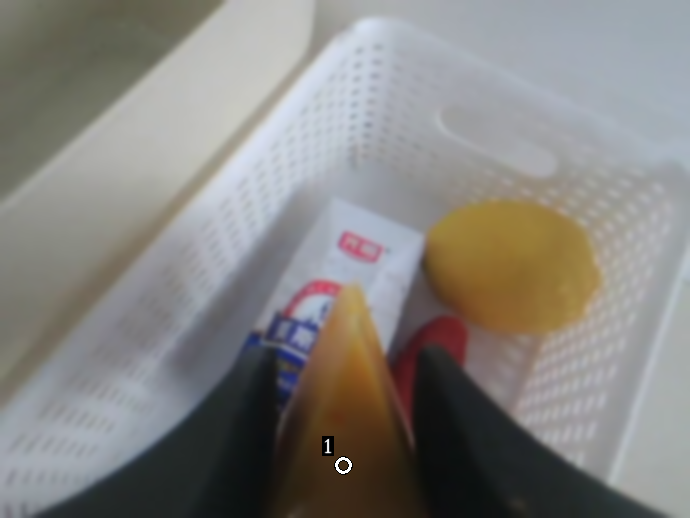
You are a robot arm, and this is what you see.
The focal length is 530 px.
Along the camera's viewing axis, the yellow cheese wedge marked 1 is 3.5 inches out.
